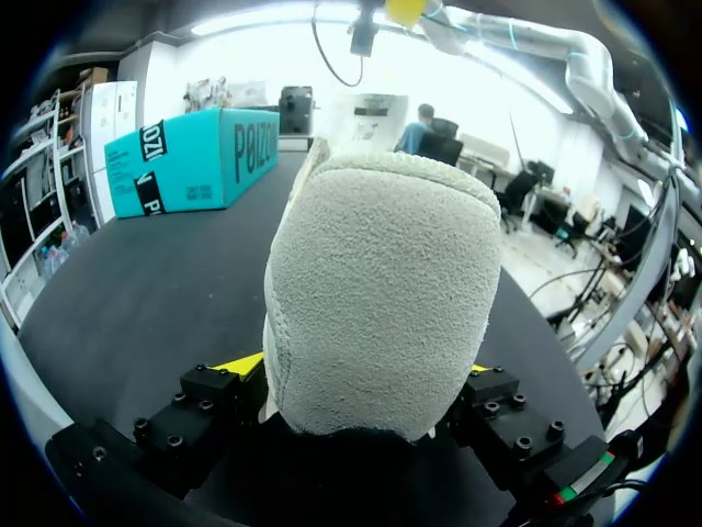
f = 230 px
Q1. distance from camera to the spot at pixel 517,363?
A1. Somewhere near 13.9 cm.

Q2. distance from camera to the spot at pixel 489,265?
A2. Somewhere near 5.3 cm.

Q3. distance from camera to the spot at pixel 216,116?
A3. Somewhere near 22.3 cm.

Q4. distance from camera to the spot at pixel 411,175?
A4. Somewhere near 5.3 cm.

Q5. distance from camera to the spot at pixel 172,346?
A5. Somewhere near 12.0 cm.

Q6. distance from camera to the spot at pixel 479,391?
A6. Somewhere near 6.3 cm.

